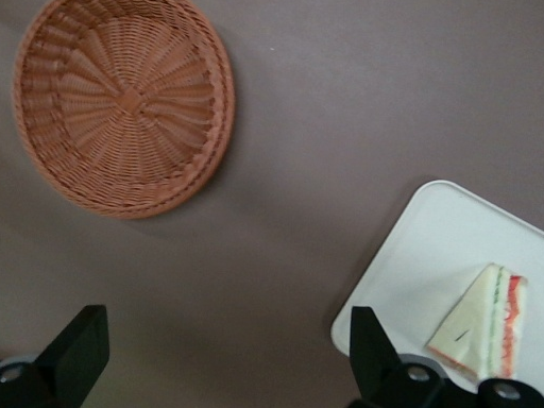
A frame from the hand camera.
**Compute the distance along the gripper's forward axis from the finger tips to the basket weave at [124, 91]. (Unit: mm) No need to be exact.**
398 mm

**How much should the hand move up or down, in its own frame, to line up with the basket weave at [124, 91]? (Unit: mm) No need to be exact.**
103 mm up

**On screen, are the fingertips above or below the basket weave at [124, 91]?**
Below

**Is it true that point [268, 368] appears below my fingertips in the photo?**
Yes

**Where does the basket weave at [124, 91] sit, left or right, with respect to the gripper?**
Left

